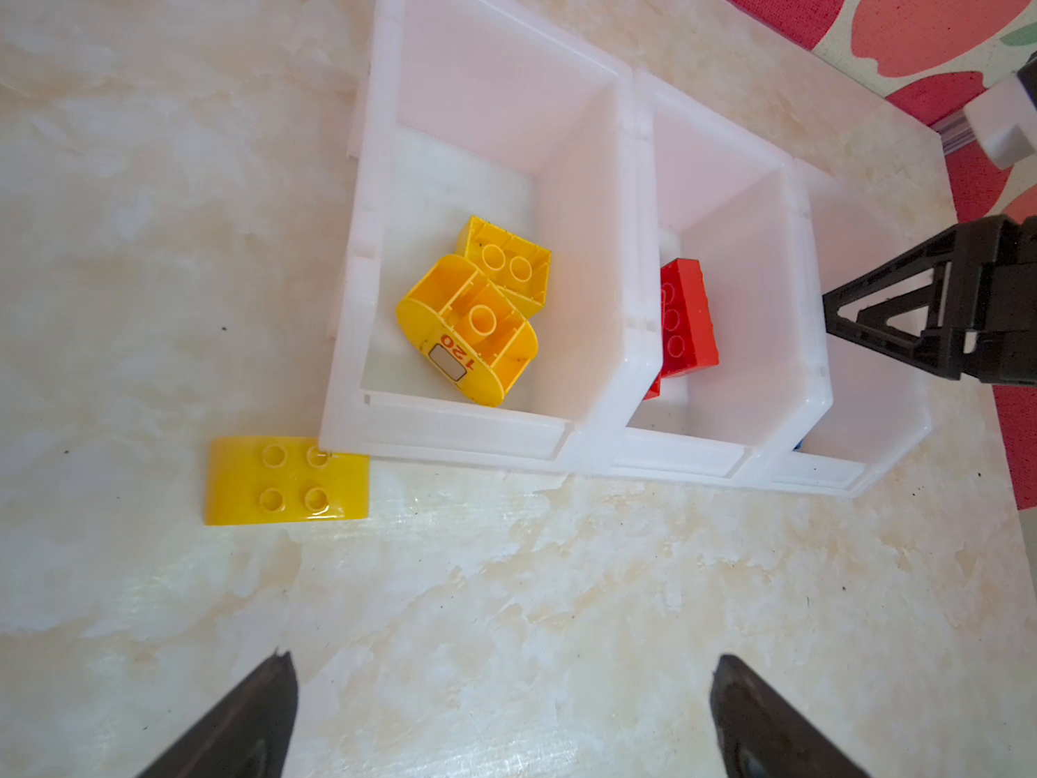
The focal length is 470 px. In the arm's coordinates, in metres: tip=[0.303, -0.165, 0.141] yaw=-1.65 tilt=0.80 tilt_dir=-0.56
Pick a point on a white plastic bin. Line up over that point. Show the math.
White plastic bin: pixel (491, 132)
Spot straight below the gripper: (373, 595)
Gap right in the image: about 0.046 m
Gap up in the image: about 0.224 m
Image right, in the arm's axes = (cos(yaw), sin(yaw)) = (cos(-1.65), sin(-1.65)) = (-0.079, -0.997)
Image up, in the arm's axes = (-sin(yaw), cos(yaw)) = (0.997, -0.079)
Move = gap right * image right + gap up * image up = 0.046 * (-0.079, -0.997) + 0.224 * (0.997, -0.079) = (0.220, -0.064) m
Goal = tip + move = (0.303, -0.165) + (0.220, -0.064) = (0.523, -0.229) m
Distance to move = sqrt(0.220^2 + (-0.064)^2) = 0.229 m
Lined up already (within 0.02 m)? 0.229 >= 0.02, so no
